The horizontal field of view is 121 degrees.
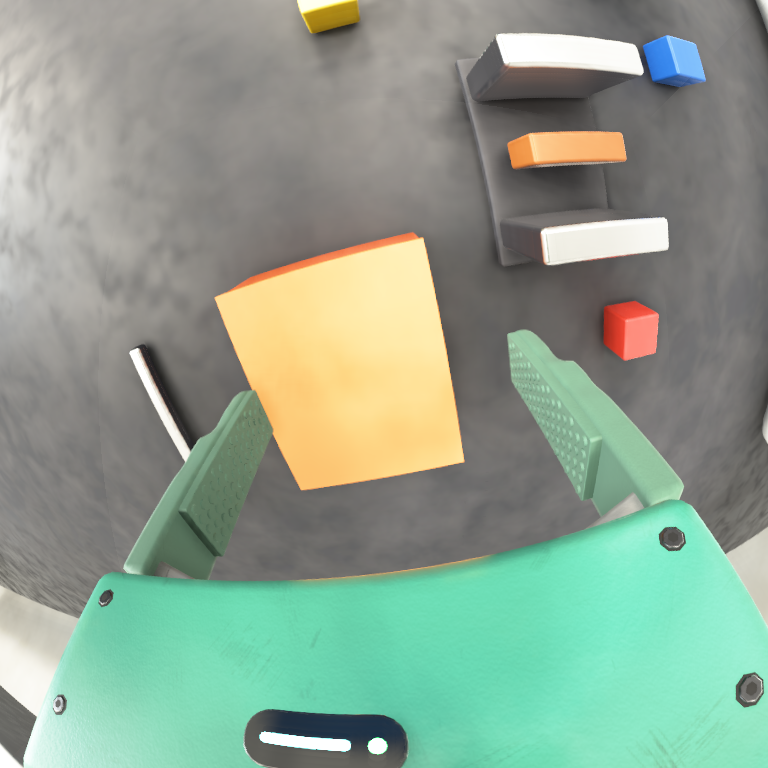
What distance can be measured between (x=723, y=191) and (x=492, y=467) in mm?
307

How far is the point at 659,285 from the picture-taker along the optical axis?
209 millimetres

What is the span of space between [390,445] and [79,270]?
0.27 metres

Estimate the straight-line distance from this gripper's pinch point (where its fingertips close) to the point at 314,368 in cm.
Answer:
5.3

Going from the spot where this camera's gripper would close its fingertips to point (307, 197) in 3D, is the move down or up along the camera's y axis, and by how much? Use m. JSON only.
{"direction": "up", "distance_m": 0.110}

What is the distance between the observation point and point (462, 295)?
0.718 ft

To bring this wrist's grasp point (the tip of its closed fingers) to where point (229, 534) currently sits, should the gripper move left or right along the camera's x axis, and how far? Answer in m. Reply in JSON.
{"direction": "left", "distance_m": 0.049}

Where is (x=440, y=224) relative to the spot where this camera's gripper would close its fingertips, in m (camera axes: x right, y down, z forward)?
(0.034, -0.094, 0.052)

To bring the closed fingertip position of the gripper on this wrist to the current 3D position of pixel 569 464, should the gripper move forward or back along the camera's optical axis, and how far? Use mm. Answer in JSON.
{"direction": "back", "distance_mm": 56}

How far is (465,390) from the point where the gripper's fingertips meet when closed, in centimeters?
12.0

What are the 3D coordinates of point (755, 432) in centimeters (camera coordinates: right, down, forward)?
(46.2, 6.0, 28.0)

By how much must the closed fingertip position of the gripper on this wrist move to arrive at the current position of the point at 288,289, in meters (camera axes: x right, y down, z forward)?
(-0.045, -0.046, 0.019)

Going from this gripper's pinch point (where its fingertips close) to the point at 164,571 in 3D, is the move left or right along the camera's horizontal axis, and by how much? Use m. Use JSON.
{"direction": "left", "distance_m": 0.053}

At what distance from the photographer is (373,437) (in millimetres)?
206

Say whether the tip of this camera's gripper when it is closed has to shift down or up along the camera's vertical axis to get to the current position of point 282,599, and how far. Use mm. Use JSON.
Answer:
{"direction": "down", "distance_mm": 30}

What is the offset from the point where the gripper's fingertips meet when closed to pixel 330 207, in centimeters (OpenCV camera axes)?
(-3.0, -10.3, 4.7)

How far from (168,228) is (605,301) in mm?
300

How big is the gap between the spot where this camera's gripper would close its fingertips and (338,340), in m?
0.04

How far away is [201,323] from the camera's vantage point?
0.23 metres

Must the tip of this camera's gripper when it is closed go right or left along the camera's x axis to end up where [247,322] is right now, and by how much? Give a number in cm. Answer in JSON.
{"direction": "left", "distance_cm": 6.8}
